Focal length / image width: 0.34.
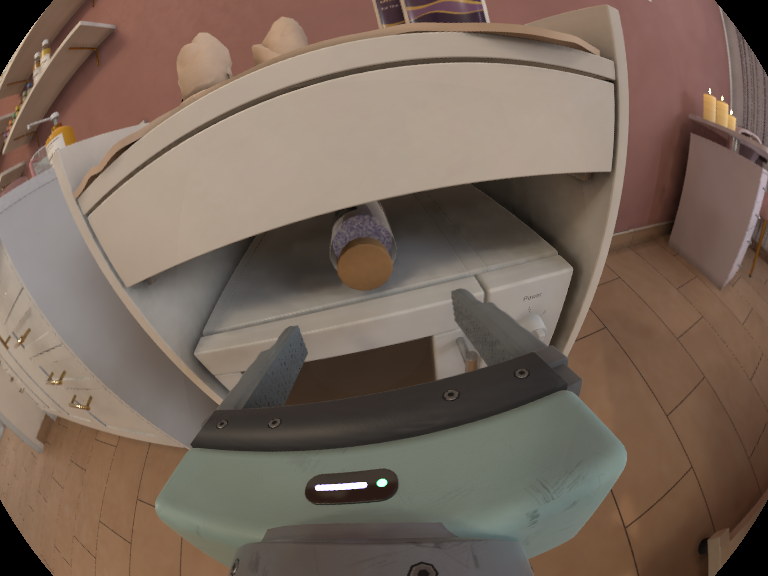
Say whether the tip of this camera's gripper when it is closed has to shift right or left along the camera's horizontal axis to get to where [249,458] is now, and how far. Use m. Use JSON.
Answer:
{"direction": "left", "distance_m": 0.029}

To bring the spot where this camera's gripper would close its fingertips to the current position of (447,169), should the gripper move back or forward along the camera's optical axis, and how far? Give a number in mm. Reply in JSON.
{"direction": "back", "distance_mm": 31}

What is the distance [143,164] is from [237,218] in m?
0.09

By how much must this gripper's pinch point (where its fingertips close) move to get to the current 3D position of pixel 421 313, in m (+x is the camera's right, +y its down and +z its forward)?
(0.040, -0.002, 0.057)

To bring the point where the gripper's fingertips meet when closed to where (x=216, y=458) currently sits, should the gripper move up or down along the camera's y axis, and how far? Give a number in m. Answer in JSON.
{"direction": "down", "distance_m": 0.020}

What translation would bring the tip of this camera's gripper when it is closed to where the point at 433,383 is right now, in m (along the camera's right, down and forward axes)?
(0.019, 0.002, -0.113)

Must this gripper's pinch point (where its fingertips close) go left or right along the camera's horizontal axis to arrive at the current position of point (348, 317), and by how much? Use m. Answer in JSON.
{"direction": "left", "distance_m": 0.028}

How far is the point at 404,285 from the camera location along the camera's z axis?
0.26 m

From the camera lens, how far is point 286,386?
0.14 m

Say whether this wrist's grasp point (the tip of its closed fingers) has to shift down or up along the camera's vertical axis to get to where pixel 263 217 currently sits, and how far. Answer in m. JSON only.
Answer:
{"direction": "up", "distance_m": 0.072}

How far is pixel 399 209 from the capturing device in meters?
0.42

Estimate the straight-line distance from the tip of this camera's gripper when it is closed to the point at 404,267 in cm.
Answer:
11.8

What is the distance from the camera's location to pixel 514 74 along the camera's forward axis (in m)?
0.11

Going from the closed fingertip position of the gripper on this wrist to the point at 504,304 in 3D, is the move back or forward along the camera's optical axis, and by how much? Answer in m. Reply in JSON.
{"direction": "forward", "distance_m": 0.065}

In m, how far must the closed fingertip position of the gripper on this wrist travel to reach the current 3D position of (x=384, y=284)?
0.09

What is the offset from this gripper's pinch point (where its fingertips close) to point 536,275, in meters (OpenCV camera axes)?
(0.160, -0.038, 0.053)

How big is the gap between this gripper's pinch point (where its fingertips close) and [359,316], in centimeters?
6.3

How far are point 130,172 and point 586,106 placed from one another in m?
0.34

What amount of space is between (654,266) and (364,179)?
60.67 inches

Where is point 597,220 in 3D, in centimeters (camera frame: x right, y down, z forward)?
(21.3, -6.7, 19.7)
